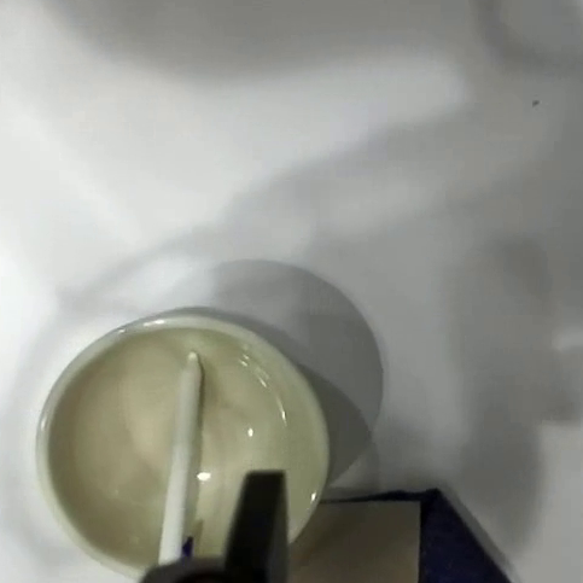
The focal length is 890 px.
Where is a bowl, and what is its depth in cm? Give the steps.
Location: (110, 409)
Opposite edges: (38, 468), (320, 409)
Apparent span = sqrt((320 - 38)^2 + (468 - 409)^2) = 288 px
Actual span ≈ 12.3 cm
Distance = focal length * actual span / apparent span = 890 * 12.3 / 288 = 38.0 cm
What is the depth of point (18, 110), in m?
0.397
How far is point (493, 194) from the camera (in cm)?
44.9
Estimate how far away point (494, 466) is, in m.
0.497
